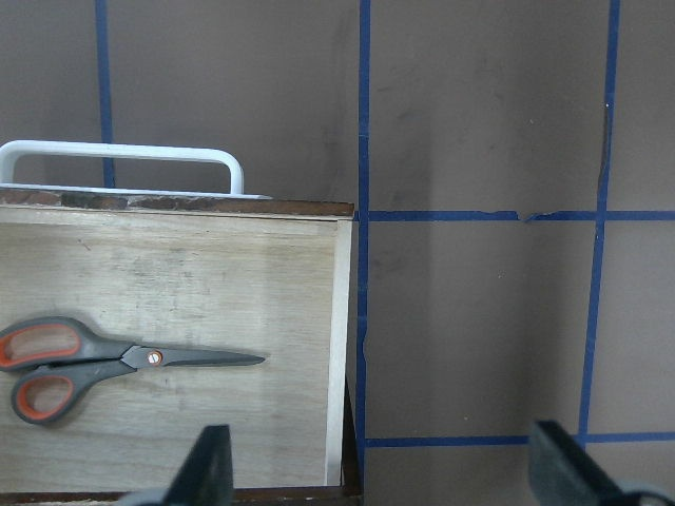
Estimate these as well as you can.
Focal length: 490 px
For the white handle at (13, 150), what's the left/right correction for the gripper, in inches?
9.1 in left, more or less.
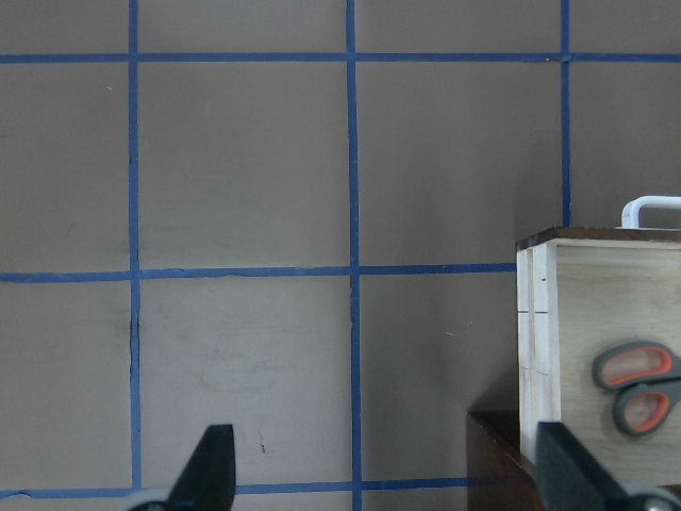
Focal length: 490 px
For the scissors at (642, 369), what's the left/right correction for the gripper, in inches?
9.9 in right, more or less.
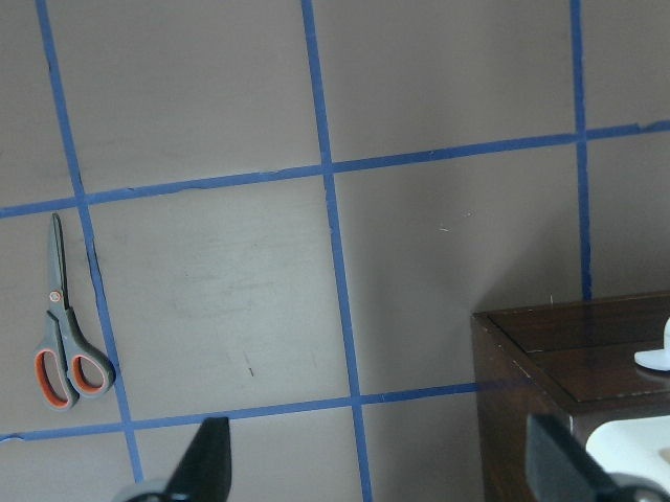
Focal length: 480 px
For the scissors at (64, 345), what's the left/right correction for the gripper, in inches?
11.4 in left, more or less.
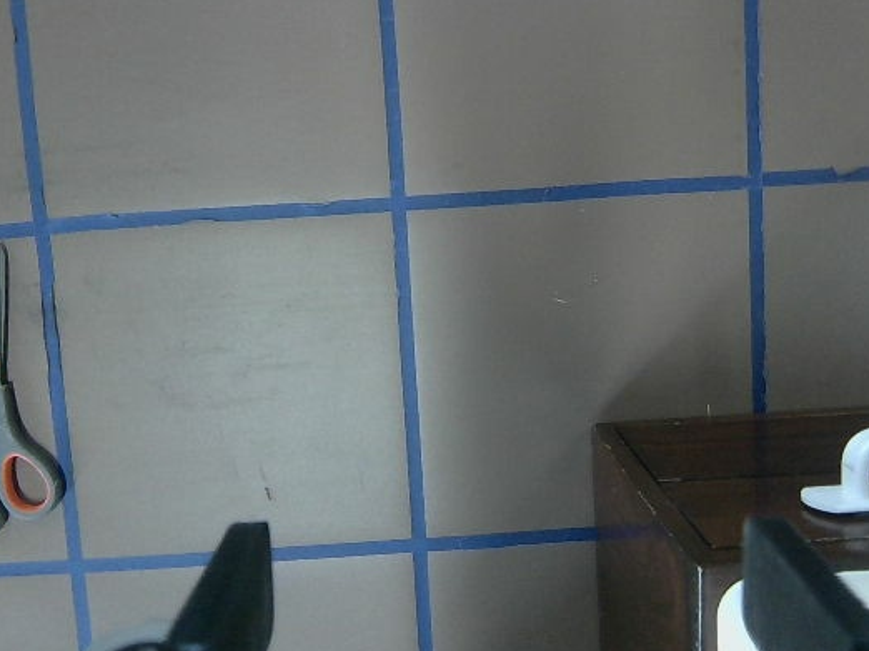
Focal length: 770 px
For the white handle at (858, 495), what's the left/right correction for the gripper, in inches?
7.3 in right, more or less.
